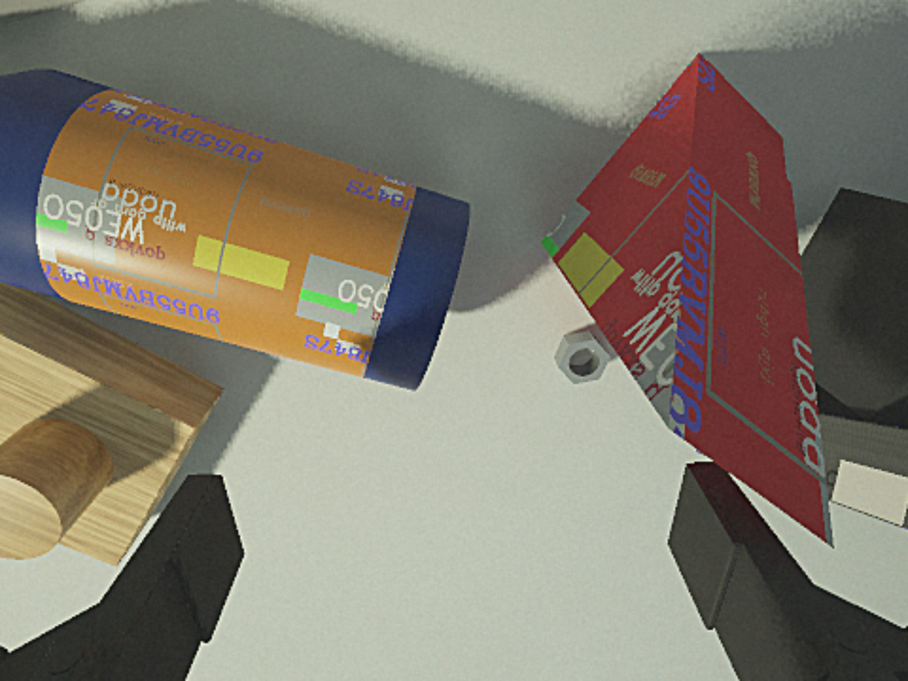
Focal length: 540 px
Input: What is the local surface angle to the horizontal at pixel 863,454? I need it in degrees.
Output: 90°
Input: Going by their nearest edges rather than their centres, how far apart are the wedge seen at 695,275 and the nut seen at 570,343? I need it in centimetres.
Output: 1.4 cm
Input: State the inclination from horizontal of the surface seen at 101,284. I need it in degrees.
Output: 25°
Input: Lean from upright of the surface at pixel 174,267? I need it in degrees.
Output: 87°
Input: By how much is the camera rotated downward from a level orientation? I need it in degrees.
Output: 65°
